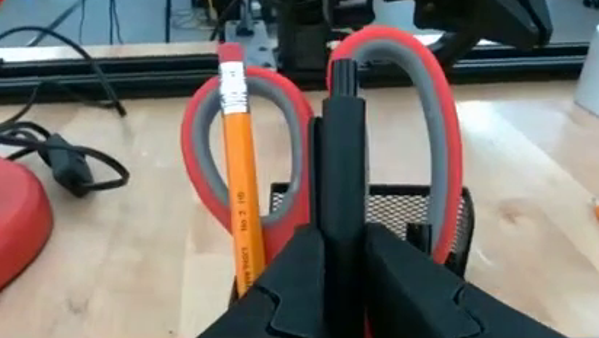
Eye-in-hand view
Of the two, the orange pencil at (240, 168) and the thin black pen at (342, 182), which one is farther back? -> The orange pencil.
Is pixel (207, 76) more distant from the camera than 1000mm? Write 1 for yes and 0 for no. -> 0
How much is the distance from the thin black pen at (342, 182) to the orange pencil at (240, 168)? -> 35mm.
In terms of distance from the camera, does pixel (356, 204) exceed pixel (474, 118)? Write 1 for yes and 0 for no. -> 0
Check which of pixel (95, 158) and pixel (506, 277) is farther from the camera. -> Pixel (95, 158).
